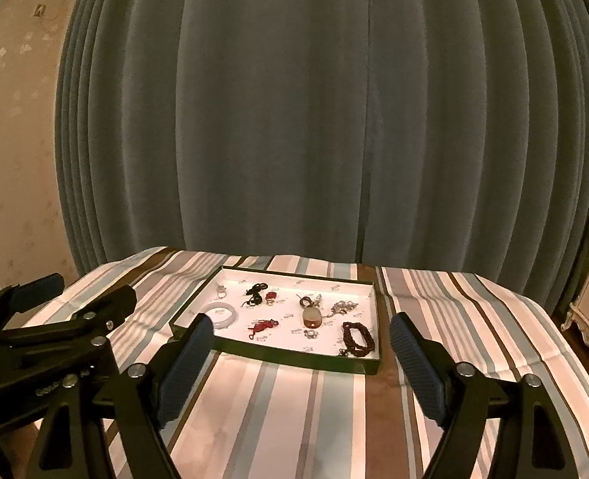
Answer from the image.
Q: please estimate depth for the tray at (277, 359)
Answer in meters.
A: That's 0.35 meters.
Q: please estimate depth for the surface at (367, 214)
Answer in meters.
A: That's 0.84 meters.
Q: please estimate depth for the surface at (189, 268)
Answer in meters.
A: That's 0.64 meters.
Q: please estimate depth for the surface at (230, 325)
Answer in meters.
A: That's 0.43 meters.
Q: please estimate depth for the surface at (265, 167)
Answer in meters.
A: That's 0.82 meters.
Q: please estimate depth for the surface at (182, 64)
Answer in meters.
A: That's 0.71 meters.
